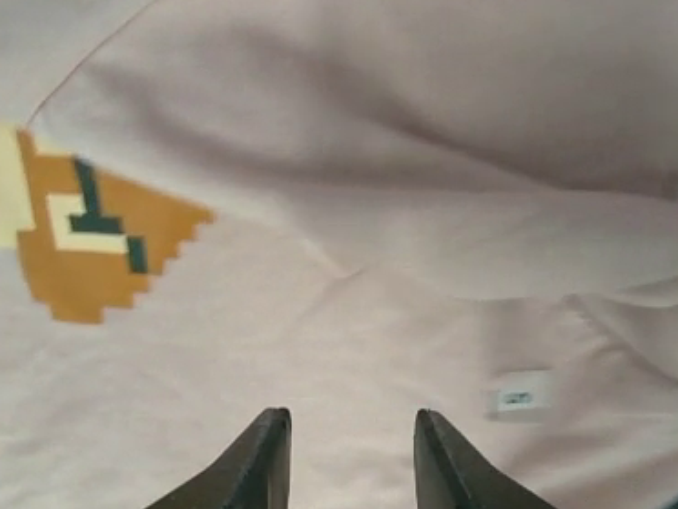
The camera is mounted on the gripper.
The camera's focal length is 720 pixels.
What's the z-distance of the spot at pixel (432, 391) from the camera (mm)?

243 mm

How far away does the spot at pixel (556, 159) sit from the point where this was shot (mm)?

209 mm

Tell me the distance from the viewpoint to the spot at pixel (673, 307). [mm]

193 mm

Tell me the distance from the viewpoint to the spot at pixel (4, 249). [mm]

265 mm

Estimate depth: the spot at pixel (221, 238). [mm]

243 mm

Estimate the distance from the camera to the spot at pixel (438, 61). [mm]

209 mm

Report the depth value at the spot at pixel (436, 444). [mm]

120 mm

